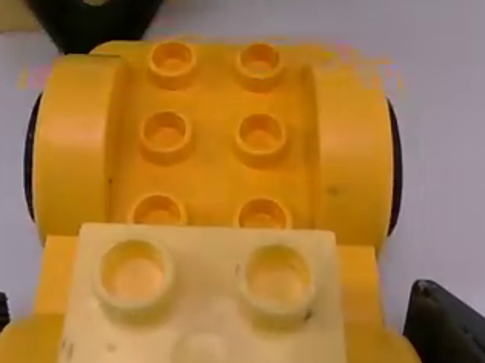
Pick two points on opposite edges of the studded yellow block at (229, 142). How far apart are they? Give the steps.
Actual size ~ 5.4 cm
Opposite edges: (35, 134), (392, 149)
Size in pixels = sqrt((392 - 35)**2 + (149 - 134)**2) = 357 px
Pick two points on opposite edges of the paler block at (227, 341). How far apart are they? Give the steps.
Actual size ~ 3.1 cm
Opposite edges: (61, 340), (343, 342)
Size in pixels = sqrt((343 - 61)**2 + (342 - 340)**2) = 282 px
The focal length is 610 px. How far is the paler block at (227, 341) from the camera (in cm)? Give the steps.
Distance = focal length * actual size / size in pixels = 610 * 3.1 / 282 = 6.7 cm
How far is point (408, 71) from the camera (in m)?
0.141
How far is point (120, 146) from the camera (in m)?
0.099
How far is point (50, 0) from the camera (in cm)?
12.1
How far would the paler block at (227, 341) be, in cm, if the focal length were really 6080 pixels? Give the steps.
Distance = focal length * actual size / size in pixels = 6080 * 3.1 / 282 = 66.8 cm
